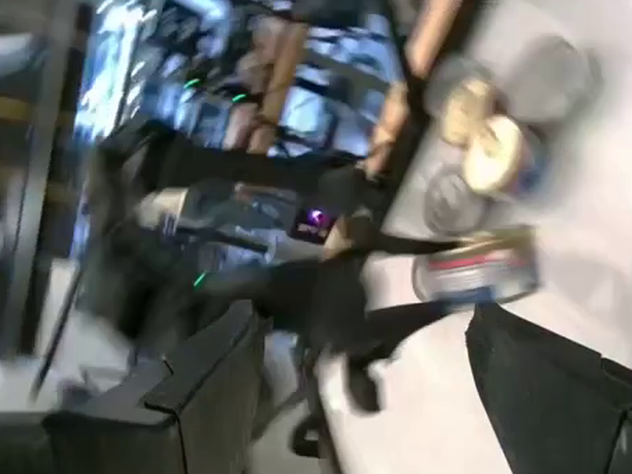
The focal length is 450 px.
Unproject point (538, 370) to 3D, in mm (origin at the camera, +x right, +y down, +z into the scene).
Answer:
(38, 23, 75)

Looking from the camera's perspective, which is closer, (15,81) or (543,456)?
(543,456)

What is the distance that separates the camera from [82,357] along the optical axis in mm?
4720

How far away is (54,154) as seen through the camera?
4044mm

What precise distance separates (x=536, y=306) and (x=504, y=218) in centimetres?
11.1

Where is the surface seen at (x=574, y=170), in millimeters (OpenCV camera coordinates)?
(251, -65, 431)

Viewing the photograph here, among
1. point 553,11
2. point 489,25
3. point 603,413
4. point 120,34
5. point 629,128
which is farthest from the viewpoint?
point 120,34

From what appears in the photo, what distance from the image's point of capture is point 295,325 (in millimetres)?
315

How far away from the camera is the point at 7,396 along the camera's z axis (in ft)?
13.118

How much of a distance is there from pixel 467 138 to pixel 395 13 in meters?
0.210

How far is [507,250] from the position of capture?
31.0 centimetres

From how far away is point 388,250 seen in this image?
330mm

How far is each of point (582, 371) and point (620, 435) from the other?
12 mm

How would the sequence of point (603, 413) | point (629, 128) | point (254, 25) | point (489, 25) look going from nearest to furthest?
point (603, 413), point (629, 128), point (489, 25), point (254, 25)

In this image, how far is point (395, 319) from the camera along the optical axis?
1.106 ft

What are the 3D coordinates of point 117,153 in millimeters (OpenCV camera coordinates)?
(-202, -85, 460)

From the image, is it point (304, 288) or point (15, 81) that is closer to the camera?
point (304, 288)

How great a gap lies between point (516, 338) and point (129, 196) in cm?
38.1

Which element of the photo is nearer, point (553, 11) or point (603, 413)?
point (603, 413)

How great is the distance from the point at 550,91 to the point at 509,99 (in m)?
0.052

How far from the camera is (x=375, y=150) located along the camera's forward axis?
0.800 metres

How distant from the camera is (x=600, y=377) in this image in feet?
0.215
